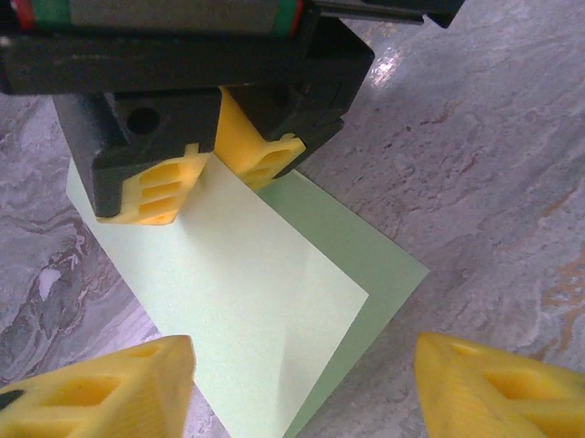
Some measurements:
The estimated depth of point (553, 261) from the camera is 106 millimeters.
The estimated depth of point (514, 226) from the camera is 113 millimeters.
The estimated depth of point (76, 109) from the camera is 72 millimeters.
